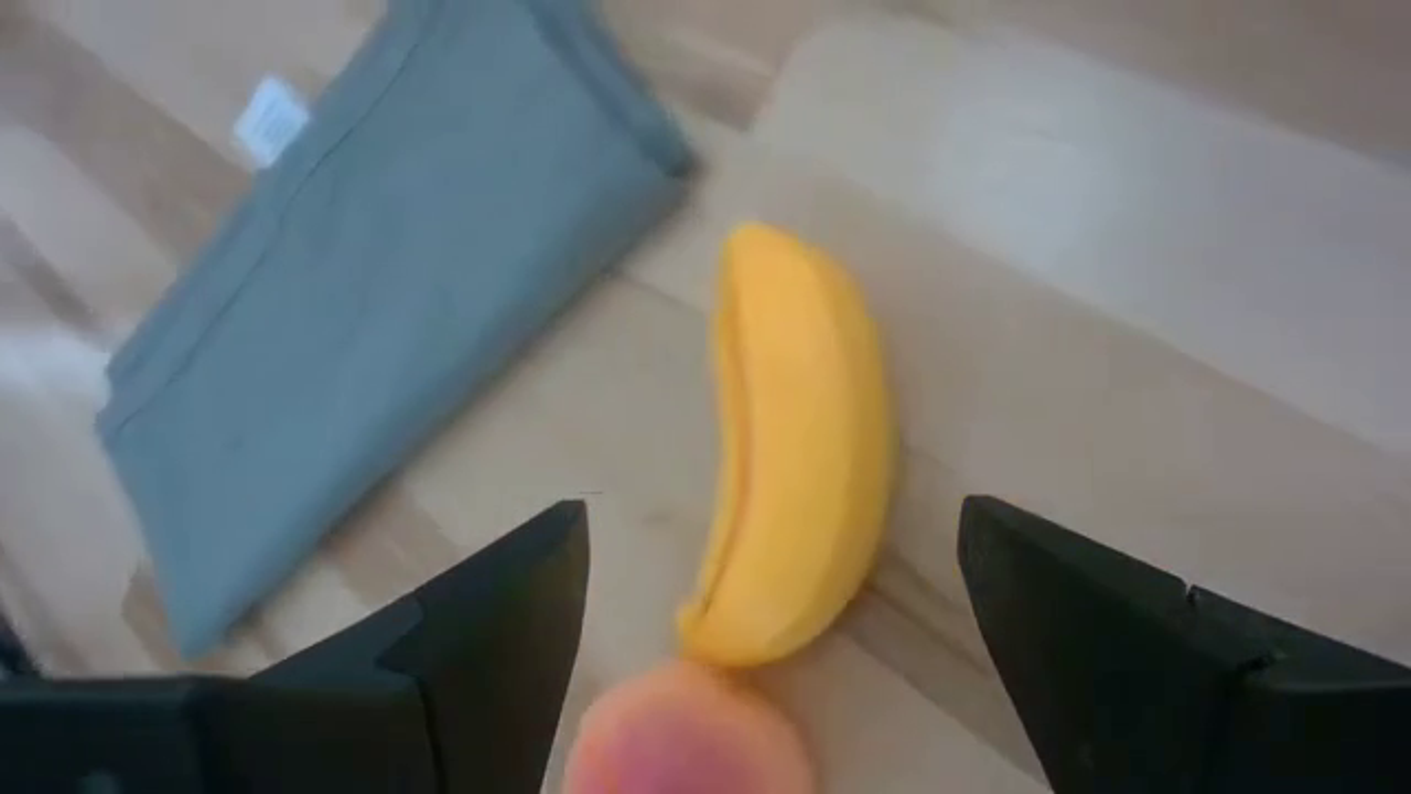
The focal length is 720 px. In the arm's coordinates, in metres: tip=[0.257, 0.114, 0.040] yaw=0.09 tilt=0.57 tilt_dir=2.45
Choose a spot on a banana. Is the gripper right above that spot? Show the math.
Banana: at (801, 376)
Going straight down, the gripper lands at: (827, 505)
Gap right in the image ≈ -0.005 m
Gap up in the image ≈ 0.025 m
Image right, in the arm's axes = (cos(yaw), sin(yaw)) = (cos(0.09), sin(0.09)) = (0.996, 0.090)
Image up, in the arm's axes = (-sin(yaw), cos(yaw)) = (-0.090, 0.996)
Move = gap right · image right + gap up · image up = -0.005 · (0.996, 0.090) + 0.025 · (-0.090, 0.996) = (-0.007, 0.024) m
New position = tip + move = (0.257, 0.114) + (-0.007, 0.024) = (0.250, 0.138) m
Length of the move = √((-0.007)² + 0.024²) = 0.025 m
Lined up (within 0.02 m)? 0.025 ≥ 0.02, so no
